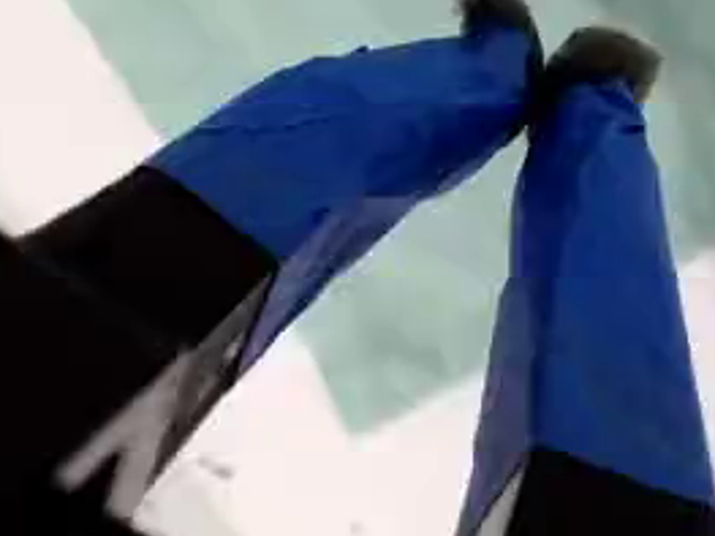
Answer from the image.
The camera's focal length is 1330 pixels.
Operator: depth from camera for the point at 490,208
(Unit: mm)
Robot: 345 millimetres
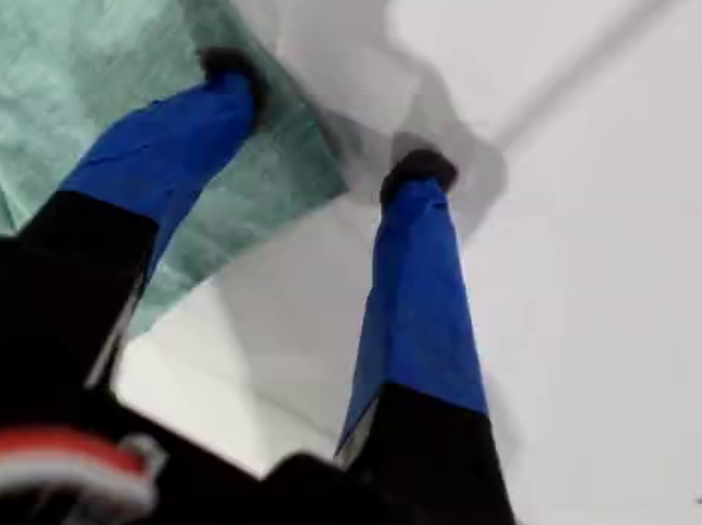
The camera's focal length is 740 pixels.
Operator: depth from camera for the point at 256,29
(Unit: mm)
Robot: 176 millimetres
